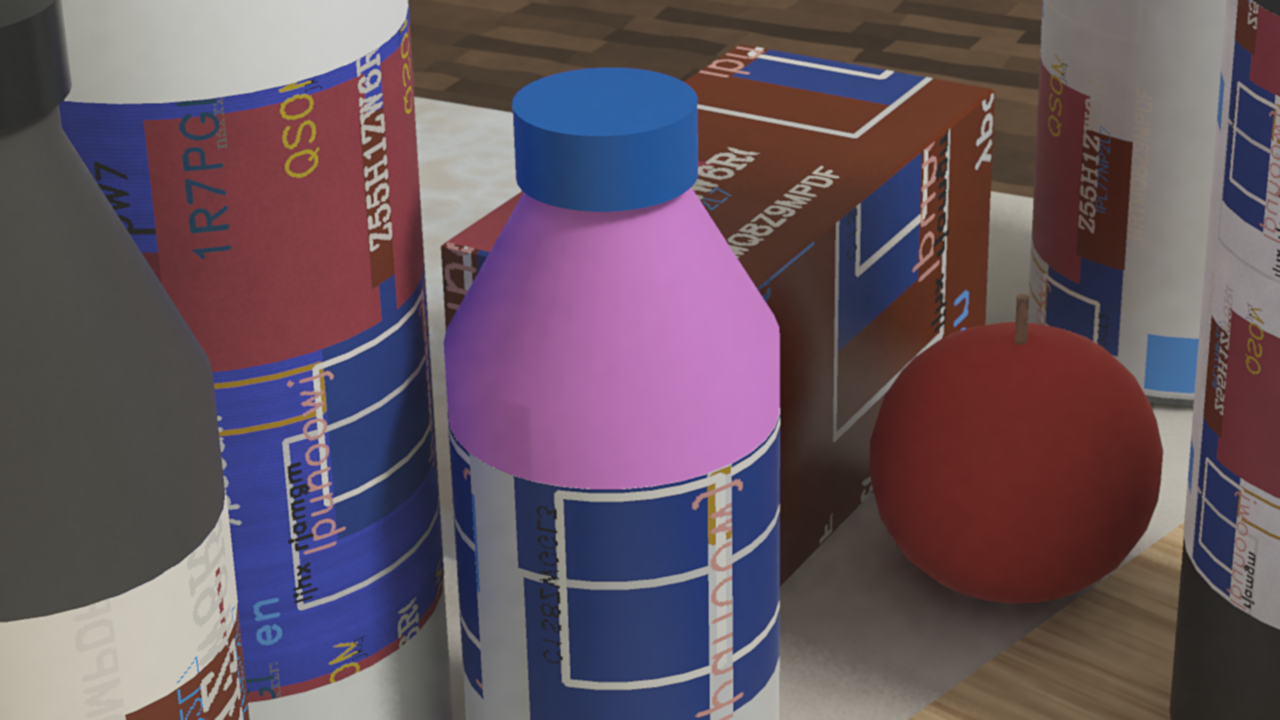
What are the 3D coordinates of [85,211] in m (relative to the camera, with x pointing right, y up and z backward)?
(-0.072, 0.019, -0.352)

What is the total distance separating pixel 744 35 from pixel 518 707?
9.994 feet

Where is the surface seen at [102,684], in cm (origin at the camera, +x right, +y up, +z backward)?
(-7.2, -4.3, -36.1)

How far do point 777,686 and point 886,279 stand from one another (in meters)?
0.127

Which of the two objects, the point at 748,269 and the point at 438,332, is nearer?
the point at 748,269

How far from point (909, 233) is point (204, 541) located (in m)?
0.252

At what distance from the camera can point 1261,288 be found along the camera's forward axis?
45.4 centimetres

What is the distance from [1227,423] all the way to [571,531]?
119mm

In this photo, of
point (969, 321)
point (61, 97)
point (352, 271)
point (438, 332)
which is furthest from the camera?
point (438, 332)

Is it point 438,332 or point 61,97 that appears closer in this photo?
point 61,97

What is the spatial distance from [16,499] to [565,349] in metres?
0.113

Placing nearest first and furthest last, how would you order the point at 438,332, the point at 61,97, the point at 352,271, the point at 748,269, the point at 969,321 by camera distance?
the point at 61,97 < the point at 352,271 < the point at 748,269 < the point at 969,321 < the point at 438,332

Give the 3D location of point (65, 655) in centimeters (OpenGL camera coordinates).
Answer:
(-7.6, -3.9, -35.7)

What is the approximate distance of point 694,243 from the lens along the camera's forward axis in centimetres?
43.9

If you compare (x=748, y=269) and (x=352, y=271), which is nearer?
(x=352, y=271)

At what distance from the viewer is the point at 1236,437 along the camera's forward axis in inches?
18.50

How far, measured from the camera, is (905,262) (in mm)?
588

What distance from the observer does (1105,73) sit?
603mm

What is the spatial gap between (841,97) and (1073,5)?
2.19 inches

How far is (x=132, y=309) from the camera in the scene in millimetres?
356

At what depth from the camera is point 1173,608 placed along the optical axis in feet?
1.822

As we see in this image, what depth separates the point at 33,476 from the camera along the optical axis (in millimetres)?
345

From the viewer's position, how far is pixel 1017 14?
3517 mm
